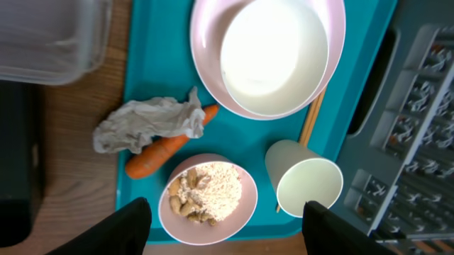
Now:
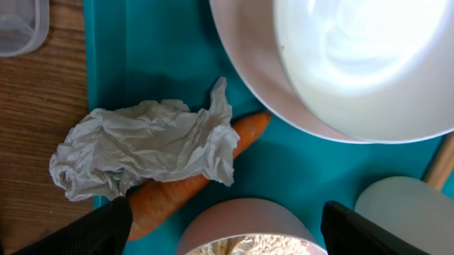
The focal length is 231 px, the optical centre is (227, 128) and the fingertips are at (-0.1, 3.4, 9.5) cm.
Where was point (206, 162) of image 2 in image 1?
[190, 126]
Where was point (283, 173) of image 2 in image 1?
[226, 139]
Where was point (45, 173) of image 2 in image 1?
[84, 142]
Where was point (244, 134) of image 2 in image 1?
[206, 115]
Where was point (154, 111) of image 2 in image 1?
[162, 102]
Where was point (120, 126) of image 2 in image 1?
[145, 109]
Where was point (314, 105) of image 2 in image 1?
[238, 99]
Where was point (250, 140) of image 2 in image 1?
[209, 118]
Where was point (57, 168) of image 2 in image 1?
[103, 134]
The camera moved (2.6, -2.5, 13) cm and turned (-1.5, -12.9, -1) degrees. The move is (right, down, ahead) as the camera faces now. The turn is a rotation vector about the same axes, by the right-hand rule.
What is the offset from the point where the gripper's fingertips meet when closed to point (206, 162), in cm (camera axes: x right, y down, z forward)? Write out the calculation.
Same point in image 1: (190, 126)
Lens distortion: small
Corrected for the turn = (190, 126) rotated by (1.5, 12.9, 1) degrees = (242, 120)
Shift in y = 120 - 162 = -42 px
Pixels from centre = 120 - 128 = -8 px
Depth = (focal length * move down - pixels from centre * move ahead) / shift = (231 * (-2.5) - (-8) * 13) / (-42) = (-577.5 - (-104)) / (-42) = -473.5 / (-42) = 11.3 cm
Right of the camera = (x - centre x) * depth / focal length = (206 - 227) * 11.3 / 231 = -1.0 cm
Down from the camera = (y - centre y) * depth / focal length = (162 - 128) * 11.3 / 231 = 1.7 cm
From the fingertips = (right, down, depth) - fingertips = (-1.0, 1.7, 11.3) - (-0.1, 3.4, 9.5) = (-0.9, -1.7, 1.8) cm
Between the fingers? no
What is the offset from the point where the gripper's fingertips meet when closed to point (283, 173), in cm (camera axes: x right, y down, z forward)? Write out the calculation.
Same point in image 1: (226, 139)
Lens distortion: small
Corrected for the turn = (226, 139) rotated by (1.5, 12.9, 1) degrees = (279, 134)
Shift in y = 134 - 173 = -39 px
Pixels from centre = 134 - 128 = 6 px
Depth = (focal length * move down - pixels from centre * move ahead) / shift = (231 * (-2.5) - 6 * 13) / (-39) = (-577.5 - 78) / (-39) = -655.5 / (-39) = 16.8 cm
Right of the camera = (x - centre x) * depth / focal length = (283 - 227) * 16.8 / 231 = 4.1 cm
Down from the camera = (y - centre y) * depth / focal length = (173 - 128) * 16.8 / 231 = 3.3 cm
From the fingertips = (right, down, depth) - fingertips = (4.1, 3.3, 16.8) - (-0.1, 3.4, 9.5) = (4.2, -0.1, 7.3) cm
Between the fingers? no
